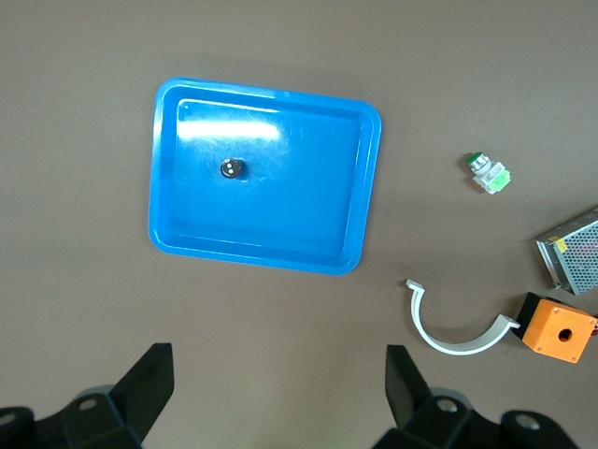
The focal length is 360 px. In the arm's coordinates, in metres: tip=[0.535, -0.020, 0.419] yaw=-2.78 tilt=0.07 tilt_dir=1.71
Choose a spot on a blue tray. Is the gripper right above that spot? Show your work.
Blue tray: at (293, 212)
Where the gripper would land: (299, 227)
Gap right in the image ≈ -0.009 m
Gap up in the image ≈ 0.025 m
Image right, in the arm's axes = (cos(yaw), sin(yaw)) = (cos(-2.78), sin(-2.78)) = (-0.935, -0.354)
Image up, in the arm's axes = (-sin(yaw), cos(yaw)) = (0.354, -0.935)
Move = gap right × image right + gap up × image up = -0.009 × (-0.935, -0.354) + 0.025 × (0.354, -0.935) = (0.017, -0.020) m
New position = tip + move = (0.535, -0.020) + (0.017, -0.020) = (0.552, -0.040) m
Distance to move = √(0.017² + (-0.020)²) = 0.026 m
Lined up (within 0.02 m)? 0.026 ≥ 0.02, so no
